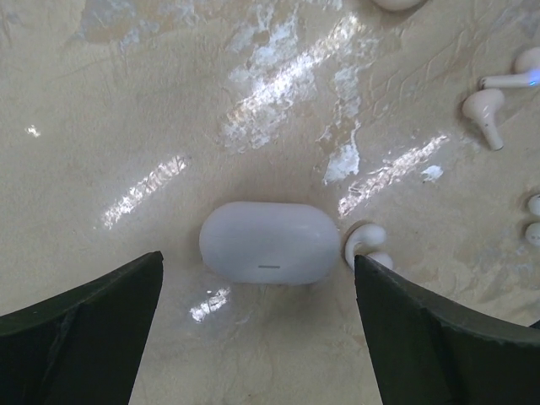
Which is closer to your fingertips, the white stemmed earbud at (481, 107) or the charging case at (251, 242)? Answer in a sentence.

Relative to the fingertips, the closer of the white stemmed earbud at (481, 107) and the charging case is the charging case.

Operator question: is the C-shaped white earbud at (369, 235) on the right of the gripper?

yep

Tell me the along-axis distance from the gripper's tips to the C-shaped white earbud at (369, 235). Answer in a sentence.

The forward distance from the fingertips along the gripper's pointing direction to the C-shaped white earbud at (369, 235) is 1.9 centimeters.

